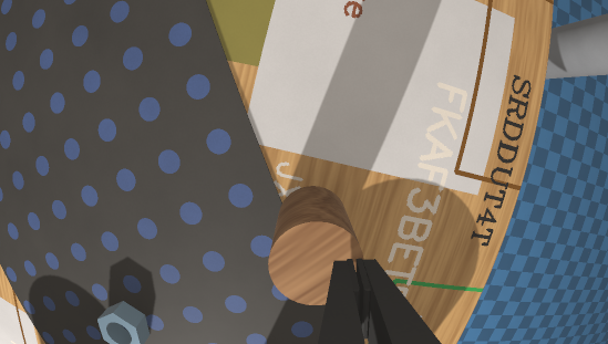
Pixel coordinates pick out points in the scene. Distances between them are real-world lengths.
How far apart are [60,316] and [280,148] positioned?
7.36 inches

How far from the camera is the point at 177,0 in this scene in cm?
13.3

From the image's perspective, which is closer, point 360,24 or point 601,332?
point 360,24

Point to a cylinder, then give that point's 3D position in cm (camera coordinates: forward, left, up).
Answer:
(310,243), at (10.4, -0.2, -2.3)

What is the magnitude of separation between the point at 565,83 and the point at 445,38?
3.112 ft

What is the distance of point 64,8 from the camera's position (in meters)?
0.132

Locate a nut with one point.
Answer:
(119, 333)

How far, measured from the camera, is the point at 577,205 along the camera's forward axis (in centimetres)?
82.1

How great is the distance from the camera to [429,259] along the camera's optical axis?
159 mm

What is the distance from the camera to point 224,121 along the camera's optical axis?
14.4cm

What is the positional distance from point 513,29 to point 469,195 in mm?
89

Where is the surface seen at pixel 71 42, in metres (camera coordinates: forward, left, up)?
(0.136, 0.121, 0.065)

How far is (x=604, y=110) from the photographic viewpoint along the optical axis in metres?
0.762

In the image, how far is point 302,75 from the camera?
142 millimetres

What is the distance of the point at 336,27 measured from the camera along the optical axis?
0.137 meters

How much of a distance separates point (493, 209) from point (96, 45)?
0.218 meters

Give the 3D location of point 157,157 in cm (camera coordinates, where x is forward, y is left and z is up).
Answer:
(14.7, 6.9, 0.6)
